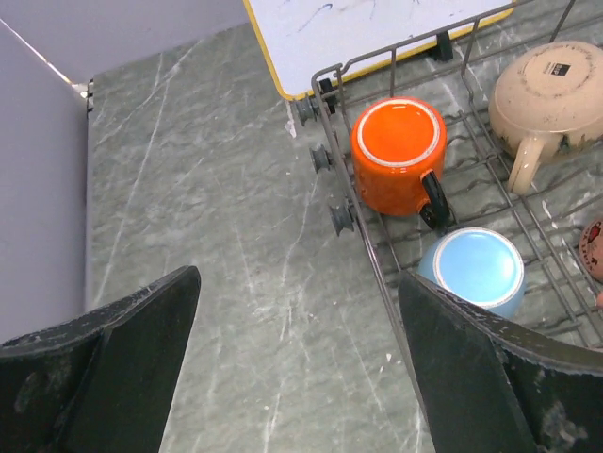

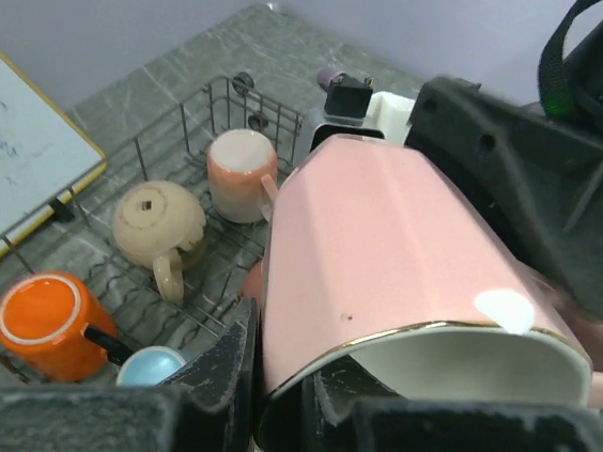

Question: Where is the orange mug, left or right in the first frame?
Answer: Right

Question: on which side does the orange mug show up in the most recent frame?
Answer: Left

